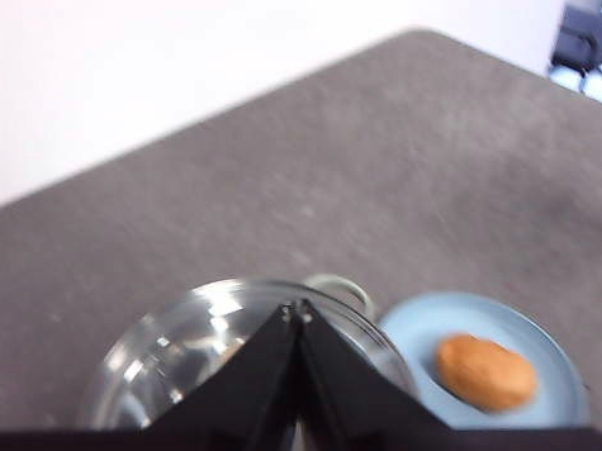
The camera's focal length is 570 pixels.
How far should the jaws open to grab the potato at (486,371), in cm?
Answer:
Close to 6.0 cm.
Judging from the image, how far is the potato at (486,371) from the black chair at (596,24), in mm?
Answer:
Best guess: 1890 mm.
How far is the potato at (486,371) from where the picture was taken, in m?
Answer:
Roughly 0.528 m from the viewpoint.
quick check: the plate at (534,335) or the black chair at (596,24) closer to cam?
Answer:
The plate is closer to the camera.
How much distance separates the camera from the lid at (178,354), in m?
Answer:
0.479 m.
